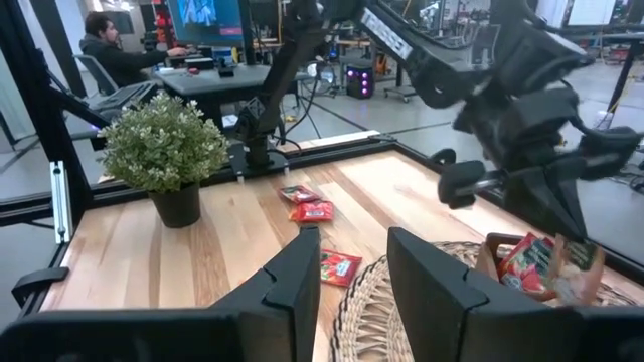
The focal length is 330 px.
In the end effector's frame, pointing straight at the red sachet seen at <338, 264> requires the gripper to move down.
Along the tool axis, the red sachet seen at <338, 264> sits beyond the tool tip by 0.303m.
